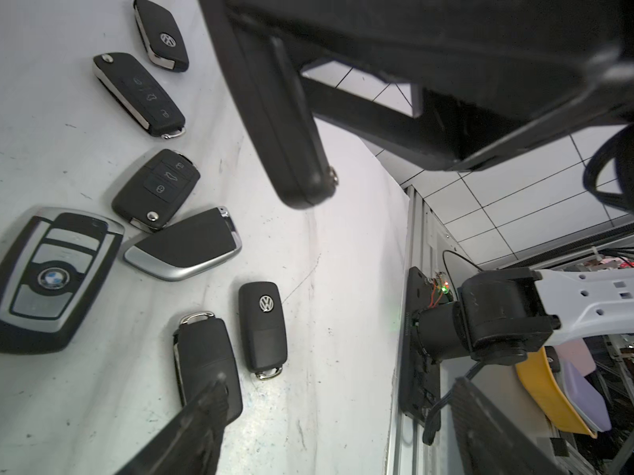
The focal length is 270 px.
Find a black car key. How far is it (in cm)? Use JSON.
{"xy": [121, 73], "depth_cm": 20.0}
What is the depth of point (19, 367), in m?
0.126
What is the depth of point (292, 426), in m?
0.205
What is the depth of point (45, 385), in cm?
13.0
